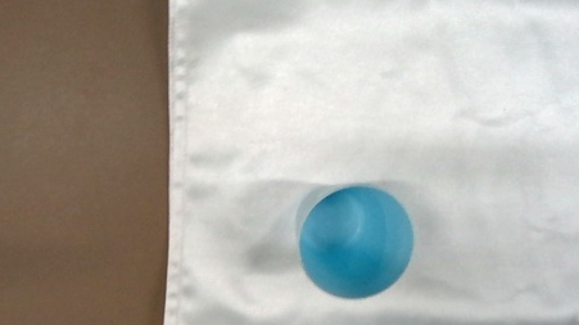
Operator: Compute the depth of the white cloth at x=467, y=80 in camera coordinates.
Robot: about 38.9 centimeters
Operator: Check whether the width of the blue cup at x=357, y=254 is under 11 centimeters. Return a boolean.
Robot: true
Operator: How much distance separates the camera from the blue cup at x=357, y=254?
Robot: about 32.8 centimeters
